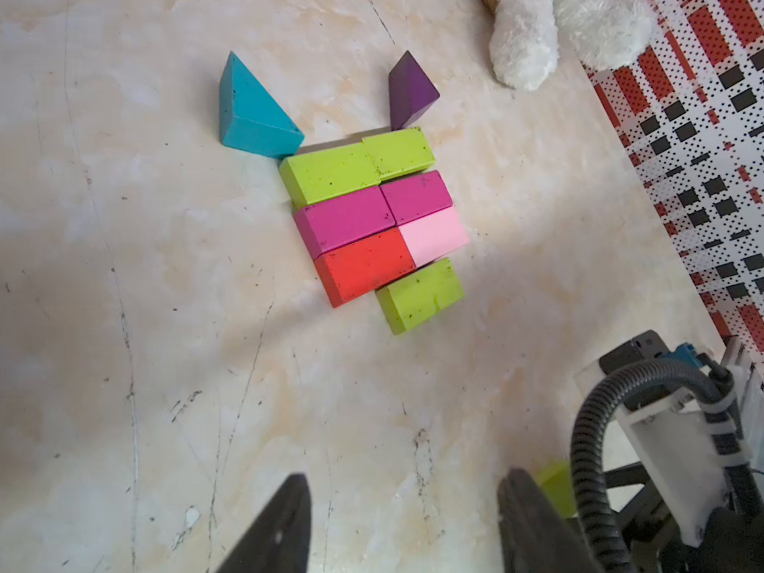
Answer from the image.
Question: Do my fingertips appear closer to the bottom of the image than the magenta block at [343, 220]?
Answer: yes

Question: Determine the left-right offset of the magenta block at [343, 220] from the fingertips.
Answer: 4 cm left

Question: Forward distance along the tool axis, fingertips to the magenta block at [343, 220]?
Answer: 18 cm

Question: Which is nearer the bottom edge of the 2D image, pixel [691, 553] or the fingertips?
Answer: pixel [691, 553]

